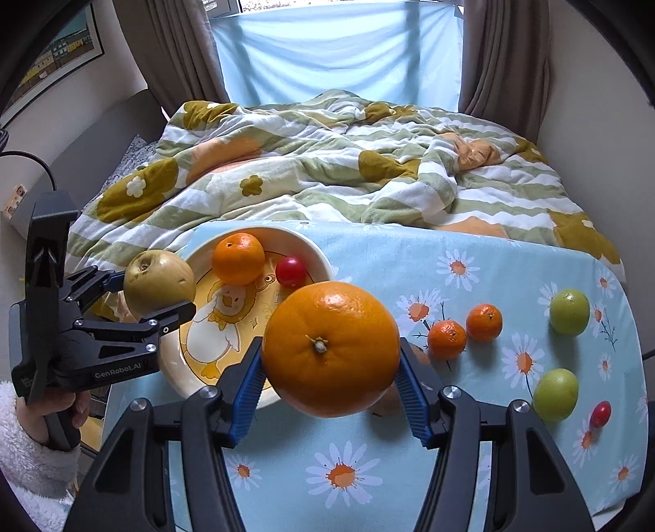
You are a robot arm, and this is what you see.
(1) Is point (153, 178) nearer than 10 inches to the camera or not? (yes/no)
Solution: no
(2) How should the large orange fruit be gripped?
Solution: Gently, without squeezing it hard
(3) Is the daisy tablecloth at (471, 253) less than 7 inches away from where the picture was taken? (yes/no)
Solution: no
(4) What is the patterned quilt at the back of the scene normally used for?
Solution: Keeping warm in bed
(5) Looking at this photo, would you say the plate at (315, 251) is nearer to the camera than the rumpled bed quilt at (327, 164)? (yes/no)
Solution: yes
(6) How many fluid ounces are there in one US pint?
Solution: 16 fluid ounces
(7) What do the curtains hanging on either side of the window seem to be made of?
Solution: Fabric
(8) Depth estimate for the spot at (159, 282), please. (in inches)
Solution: It's 6.6 inches away.
